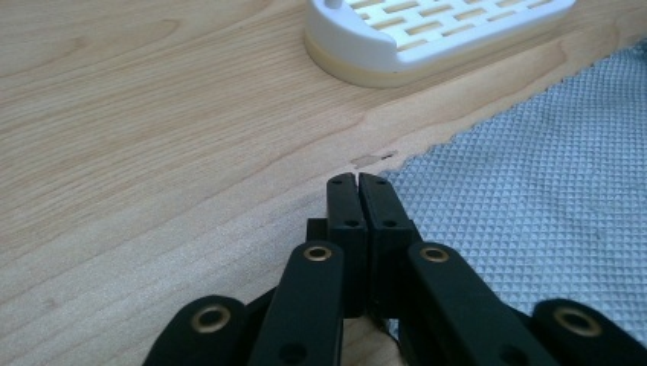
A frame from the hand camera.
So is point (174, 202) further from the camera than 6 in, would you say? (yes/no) No.
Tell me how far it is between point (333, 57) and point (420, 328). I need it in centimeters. 11.5 cm or so.
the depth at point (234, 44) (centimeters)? That's 15.8 cm.
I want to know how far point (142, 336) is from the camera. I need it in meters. About 0.092 m.
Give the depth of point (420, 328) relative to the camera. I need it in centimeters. About 6.8 cm from the camera.
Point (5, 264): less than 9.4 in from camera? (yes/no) Yes.
